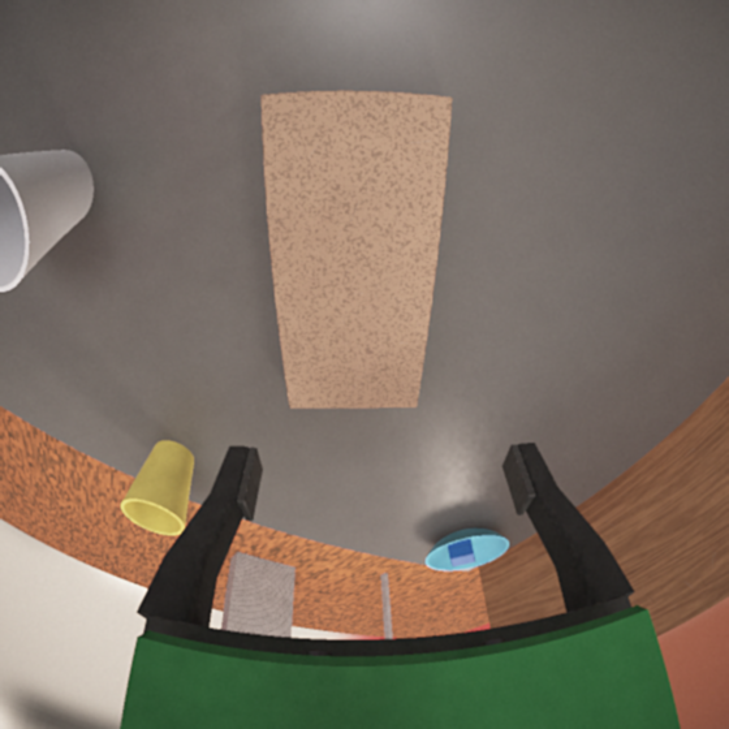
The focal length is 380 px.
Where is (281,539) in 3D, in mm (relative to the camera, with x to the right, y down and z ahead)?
(-530, 1123, 2194)

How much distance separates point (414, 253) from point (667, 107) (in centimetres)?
22.6

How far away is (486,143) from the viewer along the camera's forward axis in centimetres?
19.1

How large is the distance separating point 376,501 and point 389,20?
440mm

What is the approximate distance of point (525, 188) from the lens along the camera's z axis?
208mm

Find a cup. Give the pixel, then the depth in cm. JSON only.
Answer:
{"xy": [43, 206], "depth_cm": 13.7}

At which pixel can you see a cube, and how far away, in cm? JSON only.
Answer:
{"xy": [461, 552], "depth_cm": 45.4}

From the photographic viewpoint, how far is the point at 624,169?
0.194 metres

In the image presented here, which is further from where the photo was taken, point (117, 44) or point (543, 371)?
point (543, 371)

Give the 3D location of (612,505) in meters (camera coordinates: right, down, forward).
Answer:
(0.374, 0.213, 0.453)

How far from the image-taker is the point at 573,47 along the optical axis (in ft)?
0.480

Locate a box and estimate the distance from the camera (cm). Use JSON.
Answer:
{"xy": [354, 240], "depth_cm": 20.9}

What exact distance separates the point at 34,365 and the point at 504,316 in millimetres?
440

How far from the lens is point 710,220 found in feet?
0.684

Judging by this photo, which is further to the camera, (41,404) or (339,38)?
(41,404)

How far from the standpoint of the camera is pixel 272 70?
161mm

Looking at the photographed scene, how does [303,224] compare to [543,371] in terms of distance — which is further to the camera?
[543,371]

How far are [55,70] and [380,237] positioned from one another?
0.845 feet

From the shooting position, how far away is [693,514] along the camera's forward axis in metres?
0.332

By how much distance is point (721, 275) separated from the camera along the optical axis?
24.0 cm
